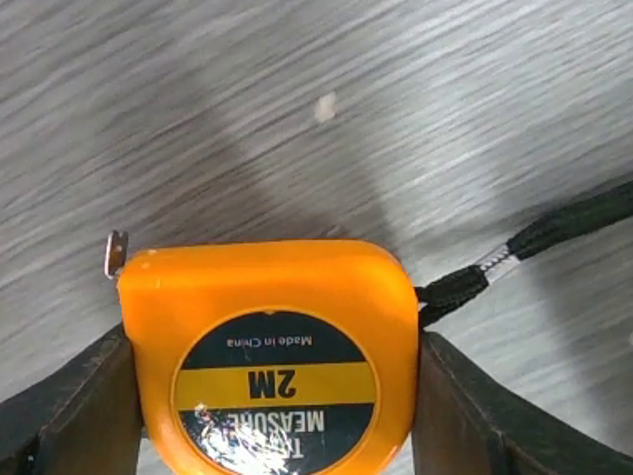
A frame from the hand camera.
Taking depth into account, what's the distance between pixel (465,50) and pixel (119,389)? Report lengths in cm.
9.9 centimetres.
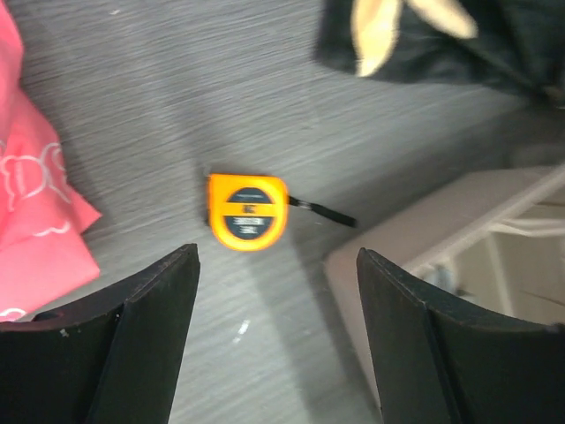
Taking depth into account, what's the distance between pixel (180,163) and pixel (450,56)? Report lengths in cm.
25.3 centimetres.
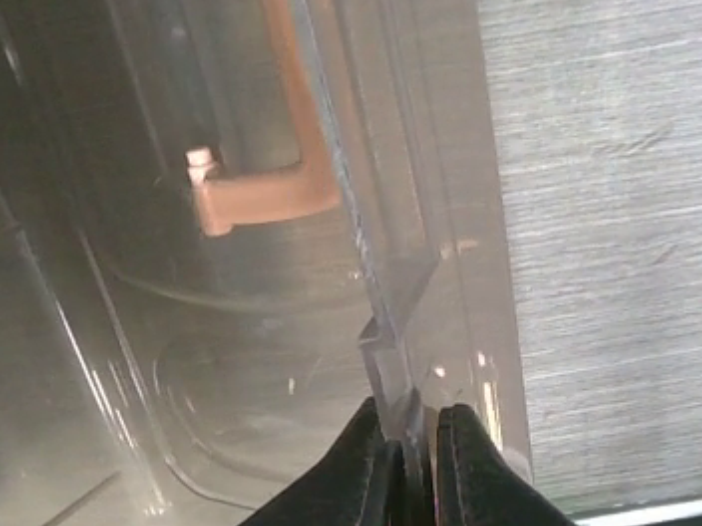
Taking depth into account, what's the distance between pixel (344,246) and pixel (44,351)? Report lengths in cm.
14.6 centimetres.
